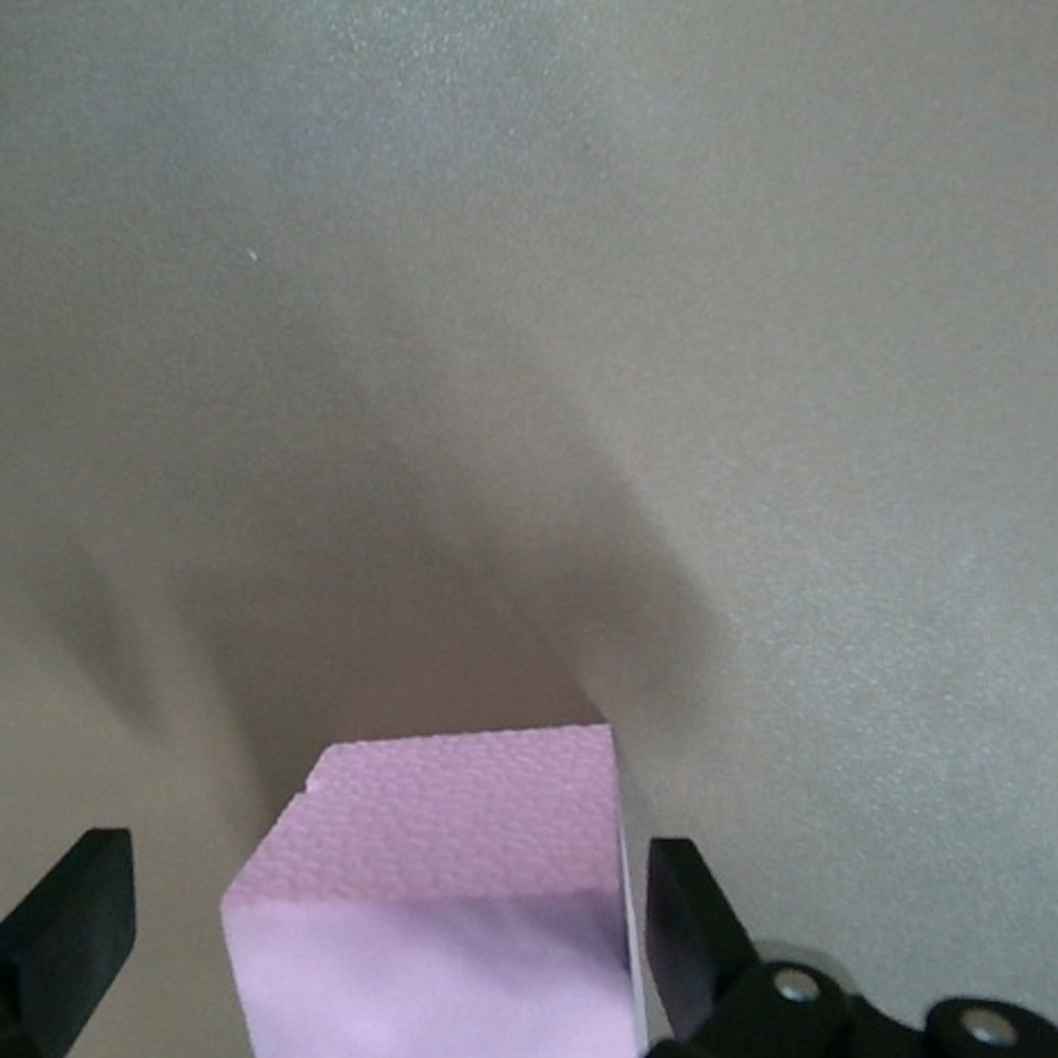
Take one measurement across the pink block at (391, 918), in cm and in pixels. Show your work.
Actual size ≈ 5.9 cm
Edges: (225, 930), (624, 902)
Size in pixels = √((624 - 225)² + (930 - 902)²) = 400 px
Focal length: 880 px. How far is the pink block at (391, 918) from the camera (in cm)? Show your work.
Depth = focal length × actual size / size in pixels = 880 × 5.9 / 400 = 13.0 cm
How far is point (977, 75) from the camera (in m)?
0.14
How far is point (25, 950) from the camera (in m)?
0.12
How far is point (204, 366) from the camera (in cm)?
17.4
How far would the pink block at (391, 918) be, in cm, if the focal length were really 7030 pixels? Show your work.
Depth = focal length × actual size / size in pixels = 7030 × 5.9 / 400 = 103.7 cm
